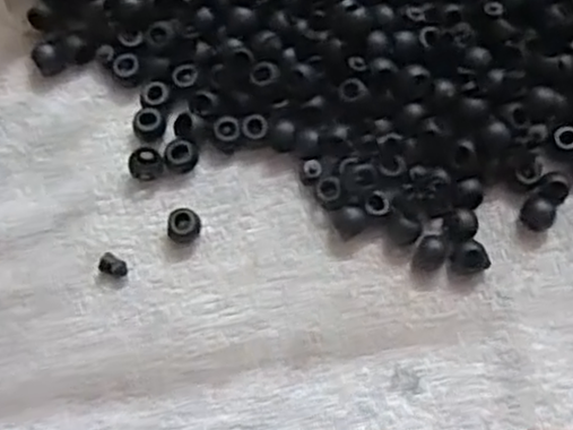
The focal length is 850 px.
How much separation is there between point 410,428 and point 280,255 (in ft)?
0.306

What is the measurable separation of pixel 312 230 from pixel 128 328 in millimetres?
92

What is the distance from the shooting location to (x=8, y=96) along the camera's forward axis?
404 millimetres

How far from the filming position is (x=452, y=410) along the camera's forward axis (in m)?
0.362

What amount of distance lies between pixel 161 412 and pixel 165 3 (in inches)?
7.36

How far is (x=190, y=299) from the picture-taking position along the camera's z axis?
0.376 m

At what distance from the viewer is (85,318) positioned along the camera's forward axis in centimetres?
37.2

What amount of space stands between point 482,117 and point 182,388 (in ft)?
0.580

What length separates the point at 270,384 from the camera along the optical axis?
14.35 inches

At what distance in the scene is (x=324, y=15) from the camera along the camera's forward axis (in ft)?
1.294

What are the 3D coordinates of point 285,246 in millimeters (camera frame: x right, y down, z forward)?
(0, 14, 382)

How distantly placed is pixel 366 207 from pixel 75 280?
133 millimetres

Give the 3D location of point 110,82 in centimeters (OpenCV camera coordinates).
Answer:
(-8.3, -6.3, 40.0)

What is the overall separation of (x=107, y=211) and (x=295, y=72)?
0.348 feet

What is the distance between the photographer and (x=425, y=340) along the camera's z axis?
370mm

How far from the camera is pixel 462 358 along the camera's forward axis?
1.207 ft

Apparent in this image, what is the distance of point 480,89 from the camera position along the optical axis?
0.383 metres

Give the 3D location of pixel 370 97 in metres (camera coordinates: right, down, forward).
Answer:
(0.038, -0.053, 0.383)
